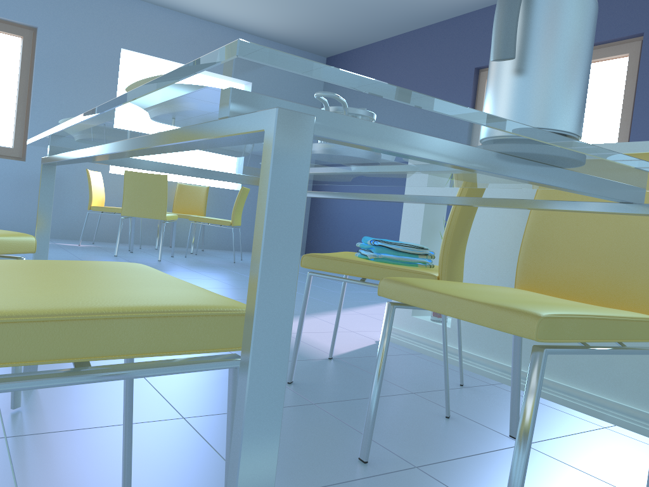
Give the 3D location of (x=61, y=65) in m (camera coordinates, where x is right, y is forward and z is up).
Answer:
(-2.53, 5.40, 1.71)

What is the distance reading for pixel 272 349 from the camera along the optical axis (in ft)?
1.31

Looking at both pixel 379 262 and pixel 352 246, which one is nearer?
pixel 379 262

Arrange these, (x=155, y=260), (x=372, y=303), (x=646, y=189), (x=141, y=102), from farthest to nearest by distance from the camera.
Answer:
(x=155, y=260), (x=372, y=303), (x=646, y=189), (x=141, y=102)

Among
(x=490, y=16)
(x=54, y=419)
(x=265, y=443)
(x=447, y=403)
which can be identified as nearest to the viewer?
(x=265, y=443)

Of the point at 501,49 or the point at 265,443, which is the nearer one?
the point at 265,443

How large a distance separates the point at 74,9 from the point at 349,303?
165 inches

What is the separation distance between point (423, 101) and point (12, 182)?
18.7ft

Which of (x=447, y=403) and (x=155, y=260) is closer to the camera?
(x=447, y=403)

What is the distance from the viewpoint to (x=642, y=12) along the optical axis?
381 centimetres

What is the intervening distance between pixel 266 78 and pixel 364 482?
0.87 meters

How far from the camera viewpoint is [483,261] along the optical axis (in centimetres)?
202

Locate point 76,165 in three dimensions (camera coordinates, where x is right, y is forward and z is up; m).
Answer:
(-2.46, 5.57, 0.78)

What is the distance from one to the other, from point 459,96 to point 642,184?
15.1 ft

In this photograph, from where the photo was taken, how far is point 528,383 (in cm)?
84

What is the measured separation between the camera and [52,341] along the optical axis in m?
0.47

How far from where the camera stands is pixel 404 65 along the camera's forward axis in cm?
581

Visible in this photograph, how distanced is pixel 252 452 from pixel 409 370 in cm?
160

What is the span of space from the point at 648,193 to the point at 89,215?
548 cm

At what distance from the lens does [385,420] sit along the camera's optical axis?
1407 mm

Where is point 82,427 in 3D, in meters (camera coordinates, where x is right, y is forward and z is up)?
(-0.50, 1.16, -0.38)

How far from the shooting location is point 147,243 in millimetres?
6028

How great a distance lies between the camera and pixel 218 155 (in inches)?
41.1
